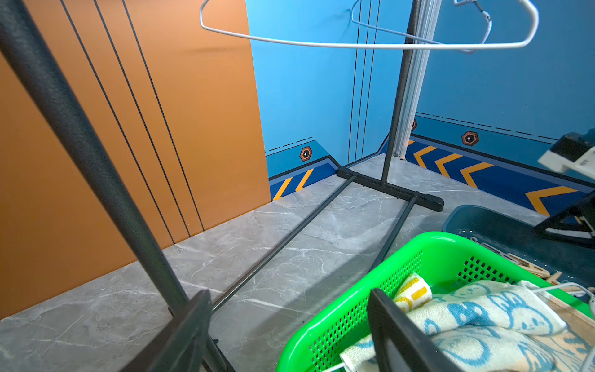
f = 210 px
Please estimate the fingertips' distance from the towel near [414, 293].
~307 millimeters
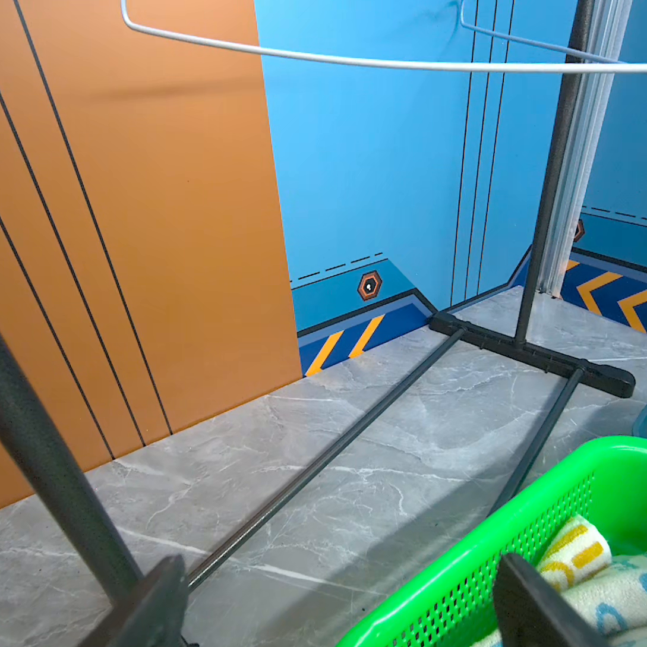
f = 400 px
Please estimate the fingertips' distance from the towel near [576, 558].
~301 millimeters
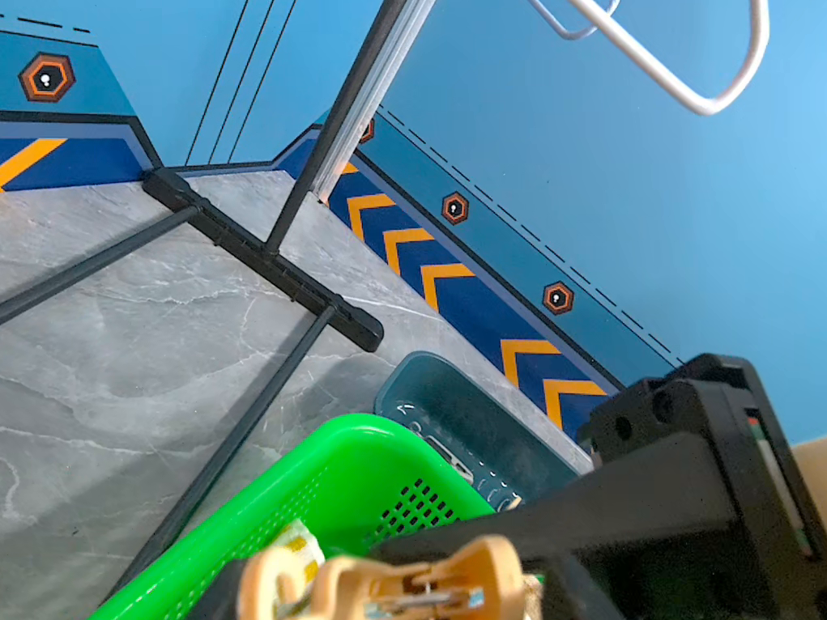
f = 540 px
Please estimate the fingertips' distance from the tan clothespin near [375, 608].
~6 millimeters
